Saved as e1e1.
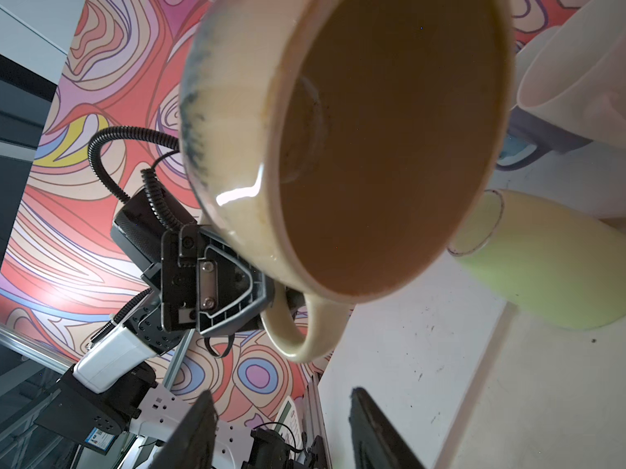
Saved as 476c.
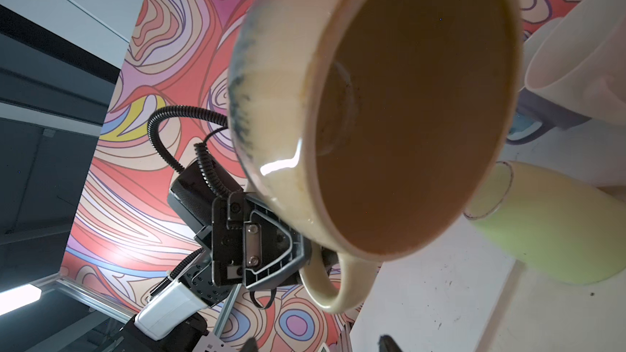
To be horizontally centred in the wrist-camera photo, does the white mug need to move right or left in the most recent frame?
Left
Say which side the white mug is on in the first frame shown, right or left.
Right
